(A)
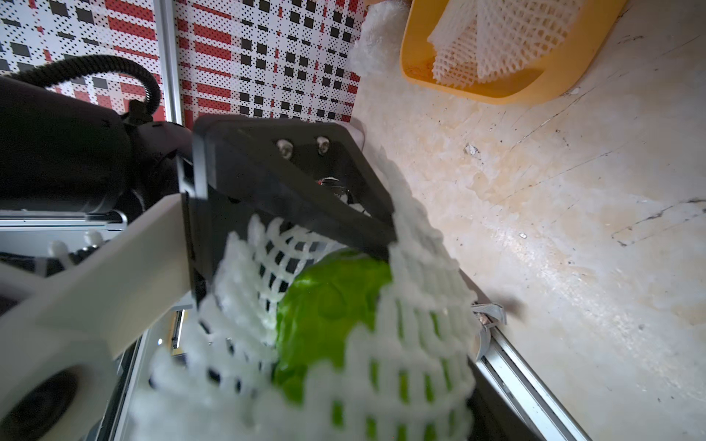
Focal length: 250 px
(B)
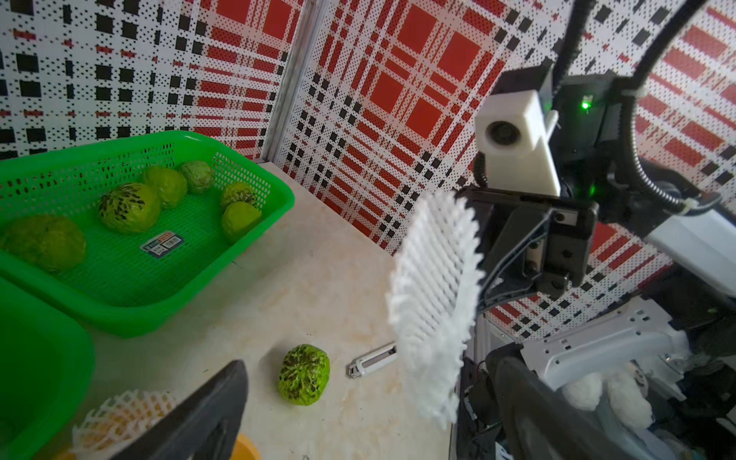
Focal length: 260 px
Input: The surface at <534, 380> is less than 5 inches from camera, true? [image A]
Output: no
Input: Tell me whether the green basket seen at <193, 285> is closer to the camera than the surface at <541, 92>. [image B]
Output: no
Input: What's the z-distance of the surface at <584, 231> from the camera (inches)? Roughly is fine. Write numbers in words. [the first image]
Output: nine inches
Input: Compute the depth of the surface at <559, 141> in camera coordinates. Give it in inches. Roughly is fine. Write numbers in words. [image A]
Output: ten inches
